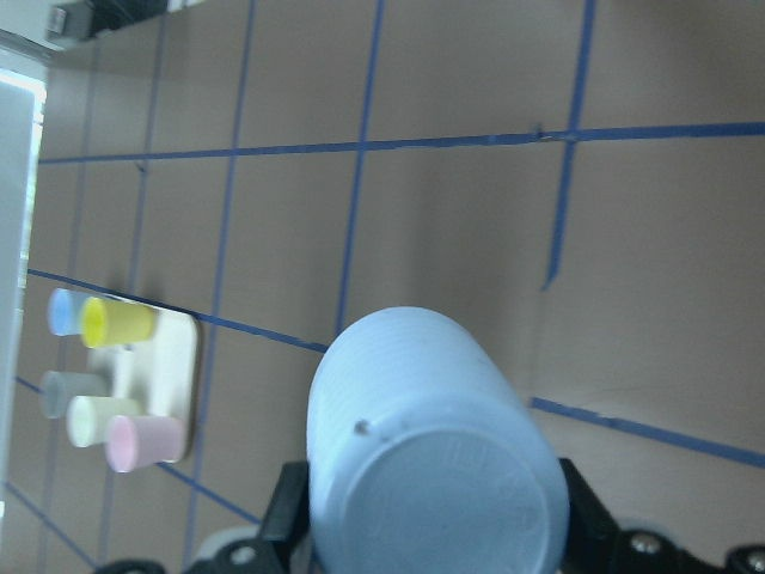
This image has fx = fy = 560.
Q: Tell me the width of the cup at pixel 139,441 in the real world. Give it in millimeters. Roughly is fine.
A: approximately 66mm
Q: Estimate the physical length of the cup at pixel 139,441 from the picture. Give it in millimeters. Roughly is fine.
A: approximately 103mm
